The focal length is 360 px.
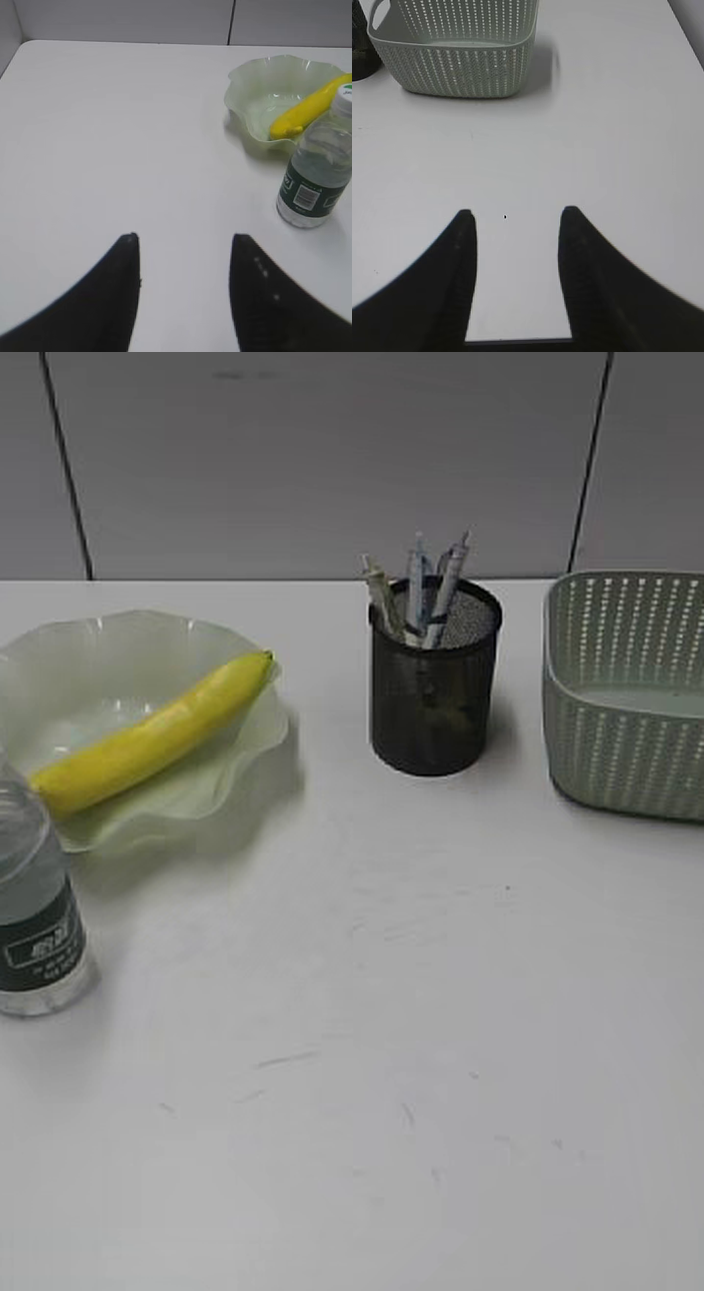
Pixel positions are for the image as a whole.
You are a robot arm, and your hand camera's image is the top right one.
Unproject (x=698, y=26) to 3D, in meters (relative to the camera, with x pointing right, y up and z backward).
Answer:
(0.257, 0.225, -0.544)

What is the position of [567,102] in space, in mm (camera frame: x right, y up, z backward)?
(51, 95, -464)

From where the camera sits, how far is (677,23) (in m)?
0.557

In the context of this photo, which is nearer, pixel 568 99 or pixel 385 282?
pixel 385 282

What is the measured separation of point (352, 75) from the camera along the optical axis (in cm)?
48.9

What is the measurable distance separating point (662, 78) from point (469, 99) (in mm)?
261

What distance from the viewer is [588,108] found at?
18.00 inches

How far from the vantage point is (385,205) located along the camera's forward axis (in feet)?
1.250

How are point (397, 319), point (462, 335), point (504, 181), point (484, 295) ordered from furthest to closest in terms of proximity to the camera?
point (504, 181) > point (484, 295) > point (462, 335) > point (397, 319)

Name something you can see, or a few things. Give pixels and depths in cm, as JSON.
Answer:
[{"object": "basket", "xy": [458, 51], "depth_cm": 39.5}]

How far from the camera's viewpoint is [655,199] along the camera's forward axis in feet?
1.245

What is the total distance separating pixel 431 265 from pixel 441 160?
0.342 meters

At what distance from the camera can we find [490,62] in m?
0.408

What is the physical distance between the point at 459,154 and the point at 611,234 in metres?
0.192

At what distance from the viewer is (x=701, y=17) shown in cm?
53.8

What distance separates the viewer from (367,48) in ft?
1.565

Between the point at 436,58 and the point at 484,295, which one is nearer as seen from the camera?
the point at 484,295

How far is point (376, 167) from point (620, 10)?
0.447 m
